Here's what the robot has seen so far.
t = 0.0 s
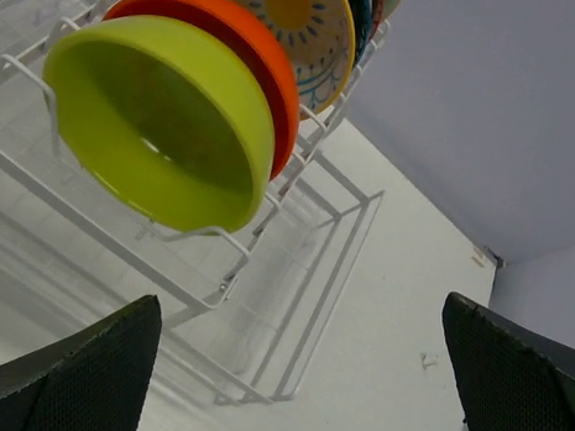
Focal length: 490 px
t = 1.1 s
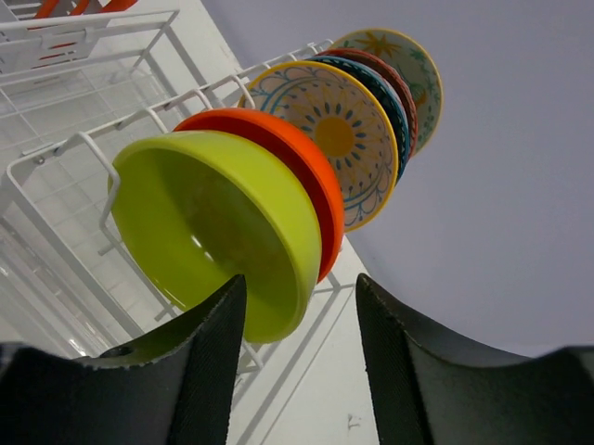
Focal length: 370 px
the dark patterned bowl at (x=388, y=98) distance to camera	230 mm
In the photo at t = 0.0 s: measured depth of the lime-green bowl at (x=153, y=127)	261 mm
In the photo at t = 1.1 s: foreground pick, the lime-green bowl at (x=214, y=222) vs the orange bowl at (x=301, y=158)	The orange bowl
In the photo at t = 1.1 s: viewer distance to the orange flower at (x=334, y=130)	273 mm
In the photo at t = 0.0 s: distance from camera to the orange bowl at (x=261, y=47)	215 mm
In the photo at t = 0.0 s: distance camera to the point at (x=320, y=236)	638 mm
